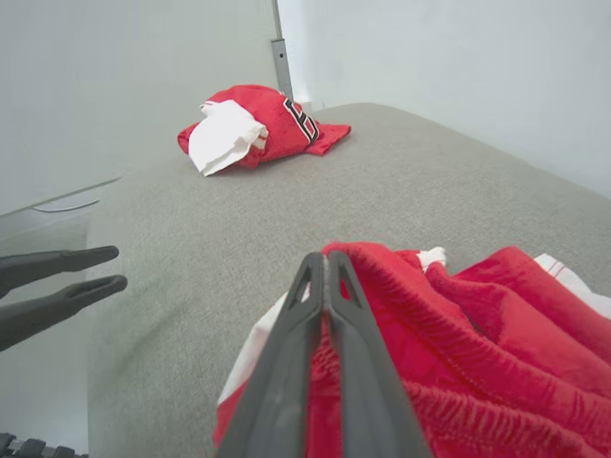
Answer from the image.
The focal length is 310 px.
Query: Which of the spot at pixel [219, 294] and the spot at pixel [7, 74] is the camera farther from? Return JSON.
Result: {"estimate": "spot at pixel [7, 74]"}
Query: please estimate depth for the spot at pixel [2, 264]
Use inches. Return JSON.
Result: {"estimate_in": 8.5}
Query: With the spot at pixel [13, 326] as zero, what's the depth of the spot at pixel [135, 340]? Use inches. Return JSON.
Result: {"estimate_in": 2.9}
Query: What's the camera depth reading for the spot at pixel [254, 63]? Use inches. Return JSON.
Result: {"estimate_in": 40.5}
